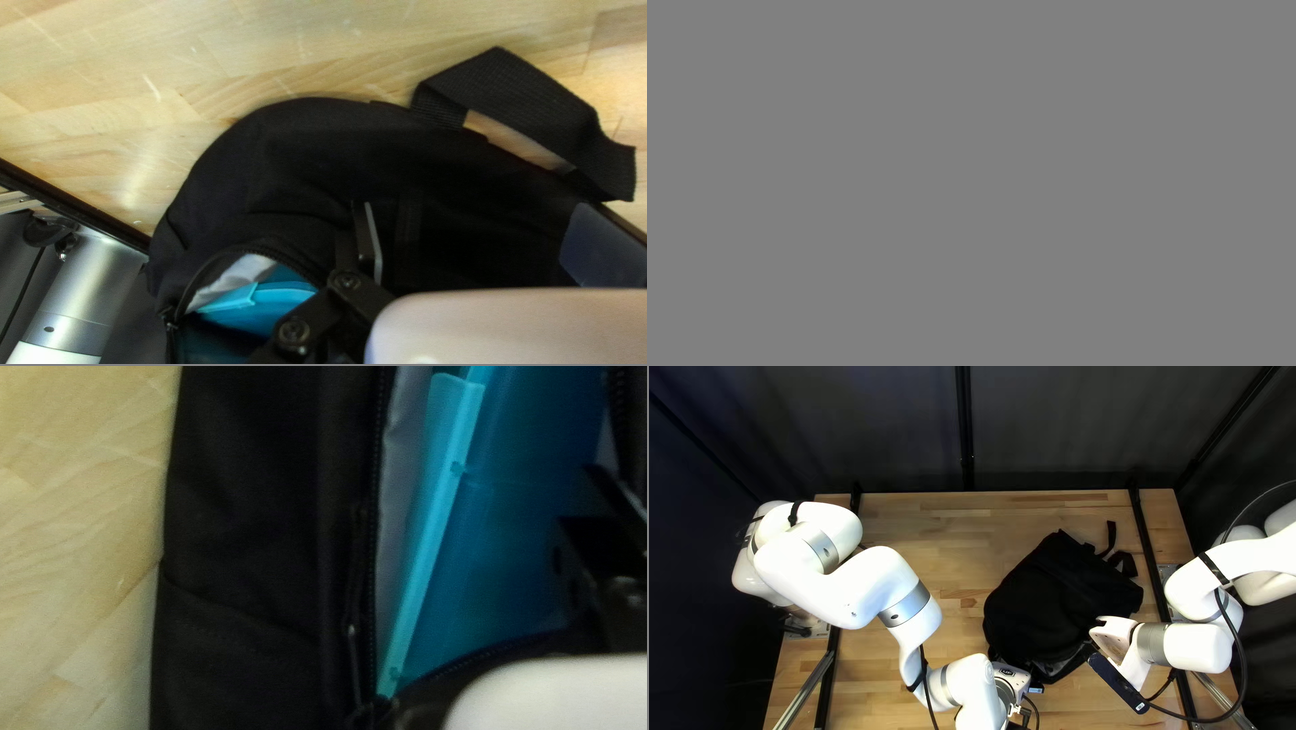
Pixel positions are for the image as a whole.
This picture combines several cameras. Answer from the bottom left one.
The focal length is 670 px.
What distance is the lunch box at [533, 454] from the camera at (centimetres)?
approx. 21.6 cm

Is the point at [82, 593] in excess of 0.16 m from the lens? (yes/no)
yes

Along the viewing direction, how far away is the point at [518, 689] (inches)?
approx. 3.1 in

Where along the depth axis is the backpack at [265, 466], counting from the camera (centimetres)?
approx. 25.4 cm

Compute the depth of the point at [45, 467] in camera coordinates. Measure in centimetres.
approx. 24.0 cm

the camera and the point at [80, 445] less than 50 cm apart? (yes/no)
yes

